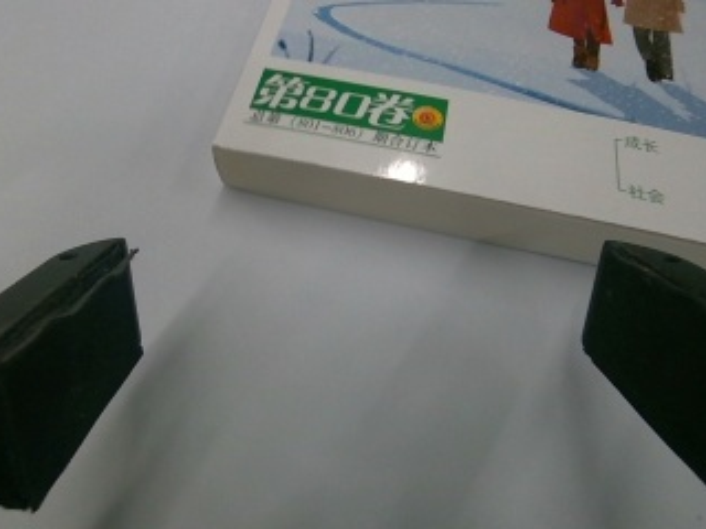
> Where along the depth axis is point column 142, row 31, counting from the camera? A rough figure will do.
147 millimetres
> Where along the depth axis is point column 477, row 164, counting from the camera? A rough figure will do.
113 millimetres
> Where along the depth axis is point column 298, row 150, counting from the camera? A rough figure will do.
111 millimetres
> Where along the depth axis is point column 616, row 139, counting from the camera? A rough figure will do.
119 millimetres
